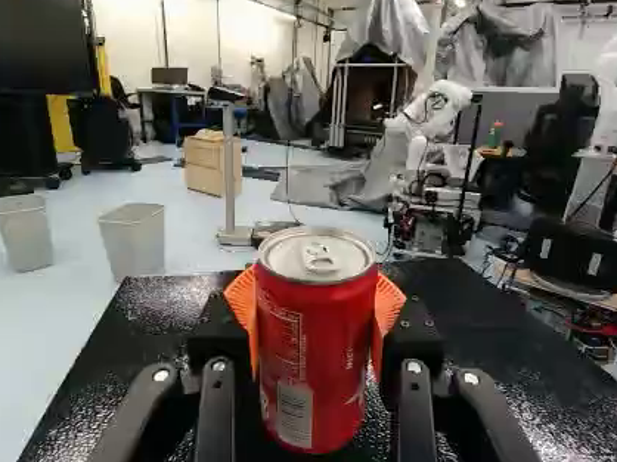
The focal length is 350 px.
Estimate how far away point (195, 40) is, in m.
6.788
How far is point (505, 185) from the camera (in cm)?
262.3
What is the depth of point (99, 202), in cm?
324.5
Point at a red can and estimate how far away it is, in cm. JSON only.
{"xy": [323, 408], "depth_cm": 17.9}
